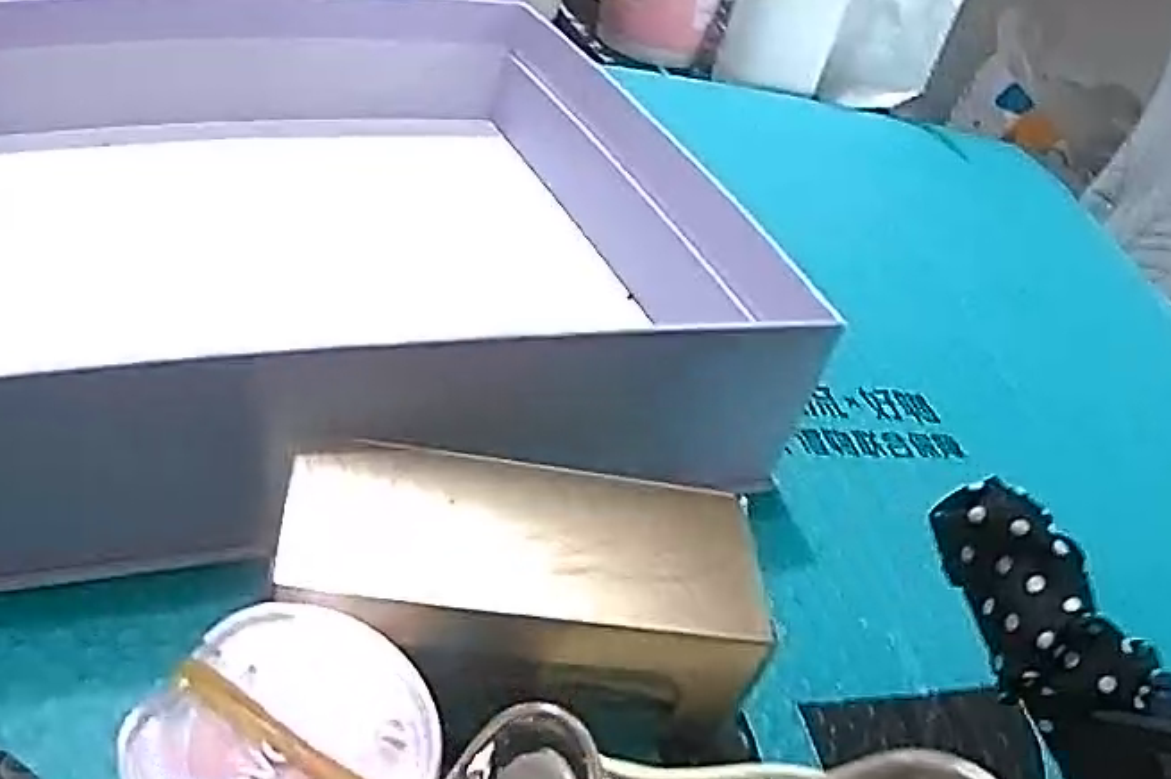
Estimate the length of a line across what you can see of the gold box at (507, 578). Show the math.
Actual size ≈ 10.0 cm
Endpoints: (277, 543), (770, 618)
Size in pixels = √((770 − 277)² + (618 − 543)²) = 499 px
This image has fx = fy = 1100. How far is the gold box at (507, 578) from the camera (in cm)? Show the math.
Depth = focal length × actual size / size in pixels = 1100 × 10.0 / 499 = 22.0 cm
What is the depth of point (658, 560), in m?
0.223
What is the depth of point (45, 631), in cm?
22.4
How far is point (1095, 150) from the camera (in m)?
1.911
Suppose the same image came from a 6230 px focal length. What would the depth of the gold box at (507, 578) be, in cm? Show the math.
Depth = focal length × actual size / size in pixels = 6230 × 10.0 / 499 = 124.8 cm
